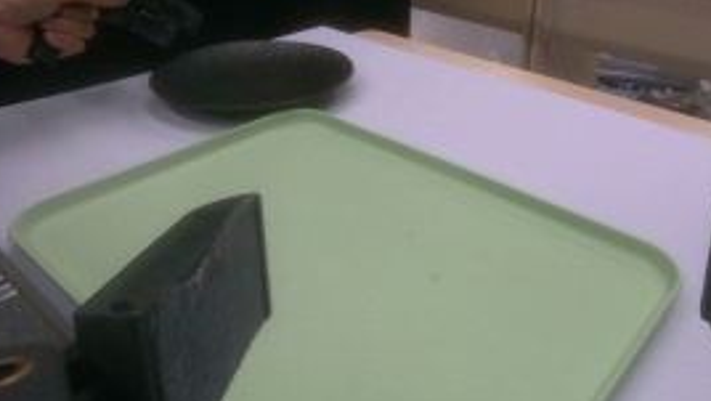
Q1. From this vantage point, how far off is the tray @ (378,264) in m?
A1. 0.372

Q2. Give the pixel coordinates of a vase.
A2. Vase not visible

